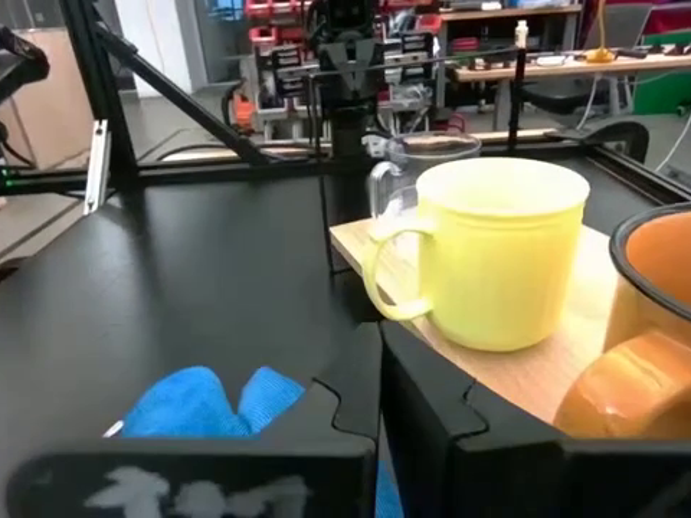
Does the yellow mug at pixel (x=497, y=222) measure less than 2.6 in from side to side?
No.
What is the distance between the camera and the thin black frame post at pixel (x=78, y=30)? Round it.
About 25 in.
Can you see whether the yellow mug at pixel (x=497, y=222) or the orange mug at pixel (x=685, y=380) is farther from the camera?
The yellow mug.
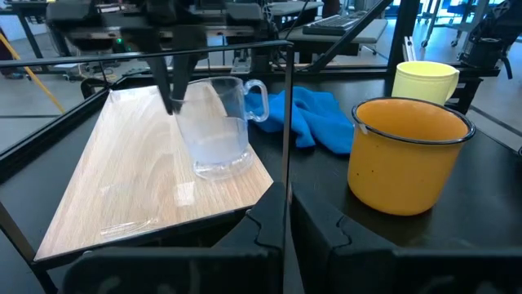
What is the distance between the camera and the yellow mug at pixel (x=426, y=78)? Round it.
About 16 in.
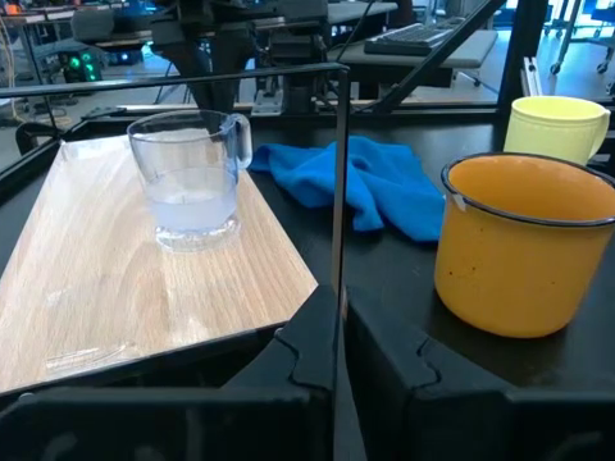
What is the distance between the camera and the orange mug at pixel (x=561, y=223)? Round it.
About 9 in.
